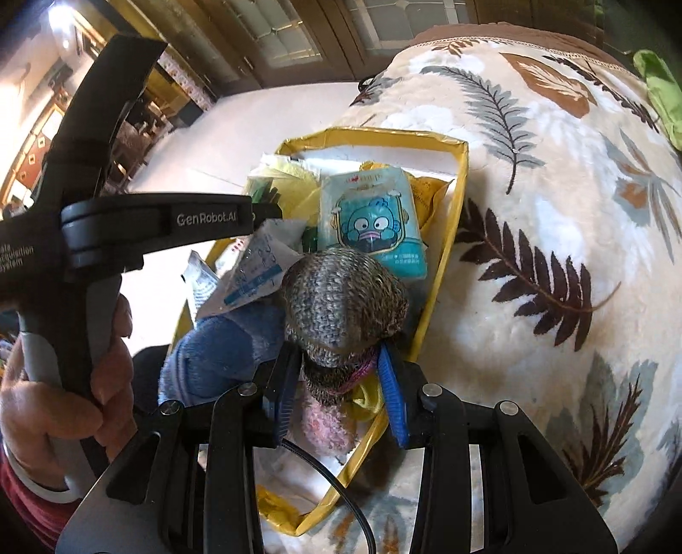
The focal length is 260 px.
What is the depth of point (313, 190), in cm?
19.7
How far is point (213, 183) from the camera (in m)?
1.155
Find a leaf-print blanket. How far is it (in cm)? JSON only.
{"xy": [557, 312], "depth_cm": 13.0}
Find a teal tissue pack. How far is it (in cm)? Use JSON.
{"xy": [368, 212], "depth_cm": 14.0}
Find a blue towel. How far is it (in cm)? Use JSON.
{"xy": [216, 356], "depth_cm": 13.8}
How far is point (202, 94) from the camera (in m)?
1.677
